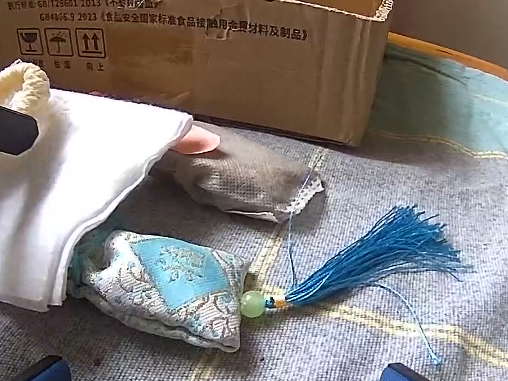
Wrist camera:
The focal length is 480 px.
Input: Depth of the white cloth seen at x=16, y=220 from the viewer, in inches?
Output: 6.7 inches
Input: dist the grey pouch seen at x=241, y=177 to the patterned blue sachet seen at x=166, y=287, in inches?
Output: 2.8 inches
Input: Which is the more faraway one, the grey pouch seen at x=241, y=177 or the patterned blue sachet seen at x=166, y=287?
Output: the grey pouch
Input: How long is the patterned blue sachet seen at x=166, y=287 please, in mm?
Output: 58 millimetres
